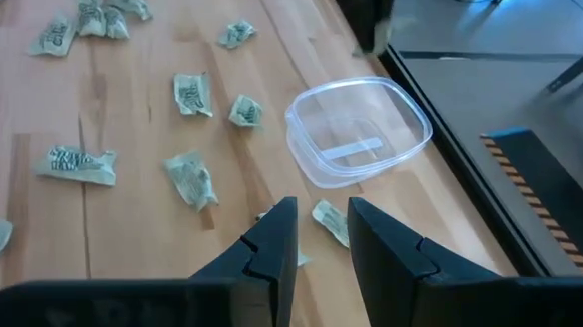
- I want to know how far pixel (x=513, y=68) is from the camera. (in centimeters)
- 238.3 centimeters
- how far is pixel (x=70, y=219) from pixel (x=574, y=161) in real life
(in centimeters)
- 255.3 centimeters
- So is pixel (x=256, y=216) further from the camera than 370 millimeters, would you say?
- no
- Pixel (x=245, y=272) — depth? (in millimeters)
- 61 millimeters
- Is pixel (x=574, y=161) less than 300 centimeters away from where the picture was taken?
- yes
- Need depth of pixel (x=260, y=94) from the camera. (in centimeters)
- 35.1 centimeters
